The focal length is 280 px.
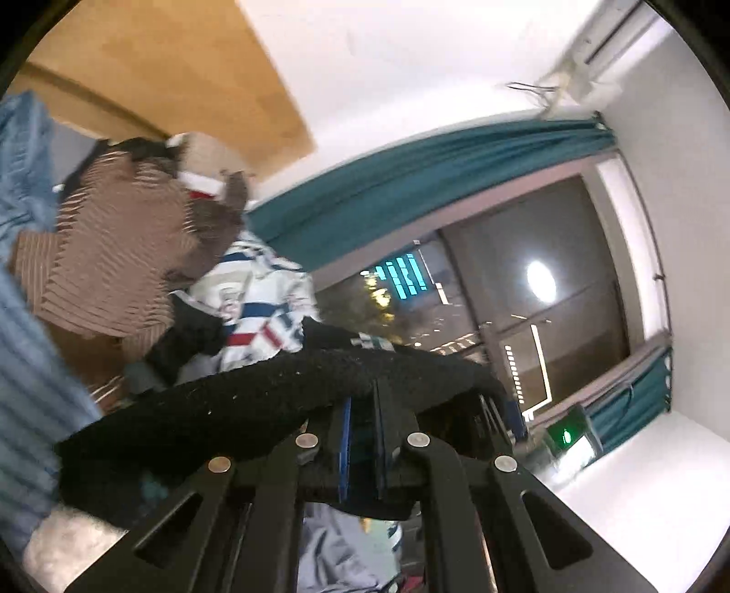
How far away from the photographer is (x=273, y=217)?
1147 mm

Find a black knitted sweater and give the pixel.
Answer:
(256, 402)

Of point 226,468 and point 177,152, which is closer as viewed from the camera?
point 226,468

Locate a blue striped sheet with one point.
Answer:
[34, 387]

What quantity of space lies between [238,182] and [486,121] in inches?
44.76

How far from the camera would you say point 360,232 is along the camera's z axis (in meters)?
1.130

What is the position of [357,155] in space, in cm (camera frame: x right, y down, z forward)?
(-0.9, -68.4, 108.7)

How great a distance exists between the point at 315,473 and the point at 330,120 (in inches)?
48.37

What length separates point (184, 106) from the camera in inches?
18.62

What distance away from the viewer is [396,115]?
1.030 m

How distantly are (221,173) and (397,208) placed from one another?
70.2 cm

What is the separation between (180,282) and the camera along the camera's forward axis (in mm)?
603

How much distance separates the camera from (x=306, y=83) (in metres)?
0.680

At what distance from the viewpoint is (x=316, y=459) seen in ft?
0.247

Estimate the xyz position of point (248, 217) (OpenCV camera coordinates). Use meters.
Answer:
(-0.501, -0.431, 1.150)

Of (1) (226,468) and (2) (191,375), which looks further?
(2) (191,375)

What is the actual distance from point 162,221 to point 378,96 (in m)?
0.942

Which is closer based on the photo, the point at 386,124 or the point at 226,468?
the point at 226,468

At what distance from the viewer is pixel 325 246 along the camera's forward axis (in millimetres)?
1146

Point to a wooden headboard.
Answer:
(151, 69)
